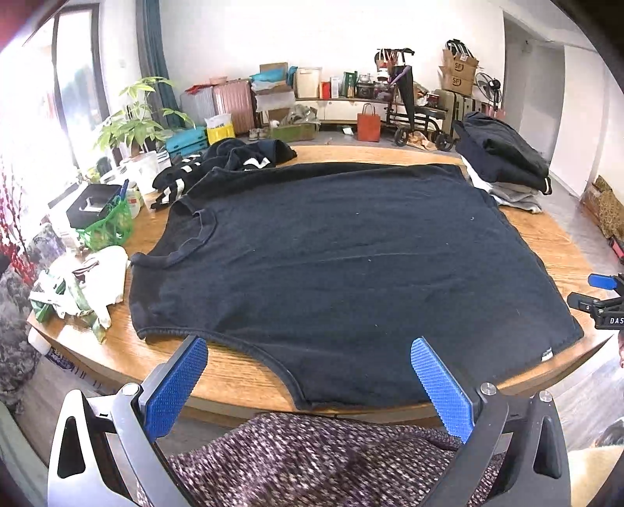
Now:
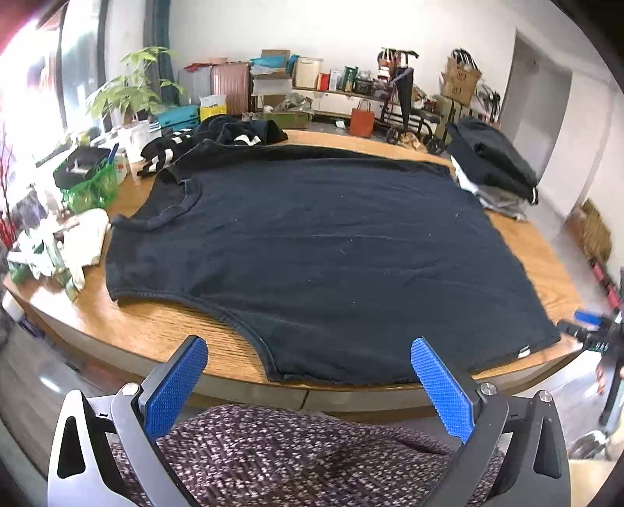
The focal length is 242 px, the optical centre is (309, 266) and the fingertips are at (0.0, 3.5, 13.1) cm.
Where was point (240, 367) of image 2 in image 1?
[270, 397]
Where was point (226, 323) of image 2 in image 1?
[253, 356]
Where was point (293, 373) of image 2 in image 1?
[321, 400]
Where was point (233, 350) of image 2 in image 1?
[262, 381]
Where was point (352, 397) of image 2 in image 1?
[379, 418]
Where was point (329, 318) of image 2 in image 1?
[353, 343]
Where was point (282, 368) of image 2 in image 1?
[310, 396]
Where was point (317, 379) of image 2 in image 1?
[344, 404]
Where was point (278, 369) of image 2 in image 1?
[306, 397]
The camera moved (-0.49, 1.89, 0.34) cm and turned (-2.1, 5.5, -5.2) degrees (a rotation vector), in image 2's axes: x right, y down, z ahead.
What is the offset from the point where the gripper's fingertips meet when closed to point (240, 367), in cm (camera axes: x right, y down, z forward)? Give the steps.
Same point in image 1: (270, 397)
Lens distortion: too large to triangulate
Depth by eye ≈ 17.7 cm
Right of the camera ≈ -5.5 cm
Down from the camera ≈ 8.2 cm
From the fingertips = (right, down, depth) − fingertips = (-5.5, 8.2, 17.7) − (0.0, 3.5, 13.1) = (-5.5, 4.7, 4.6) cm
Between the fingers? no
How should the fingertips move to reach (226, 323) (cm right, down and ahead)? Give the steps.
Same point in image 1: (253, 356)
Lens distortion: too large to triangulate
Depth by eye ≈ 19.9 cm
Right of the camera ≈ -7.3 cm
Down from the camera ≈ 5.0 cm
From the fingertips = (right, down, depth) − fingertips = (-7.3, 5.0, 19.9) − (0.0, 3.5, 13.1) = (-7.3, 1.5, 6.8) cm
Between the fingers? no
